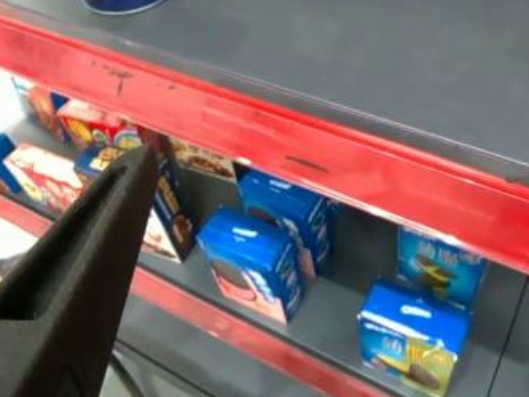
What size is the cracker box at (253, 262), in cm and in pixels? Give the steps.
Actual size ≈ 13.7 cm
Opposite edges: (198, 236), (302, 285)
Size in the image = √((302 − 198)² + (285 − 236)²) = 115 px
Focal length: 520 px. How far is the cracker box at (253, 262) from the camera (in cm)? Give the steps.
Depth = focal length × actual size ÷ size in the image = 520 × 13.7 ÷ 115 = 61.9 cm
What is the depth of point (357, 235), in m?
0.71
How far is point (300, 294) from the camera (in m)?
0.65
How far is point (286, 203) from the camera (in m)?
0.60
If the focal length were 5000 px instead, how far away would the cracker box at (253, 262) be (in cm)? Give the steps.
Depth = focal length × actual size ÷ size in the image = 5000 × 13.7 ÷ 115 = 595.7 cm
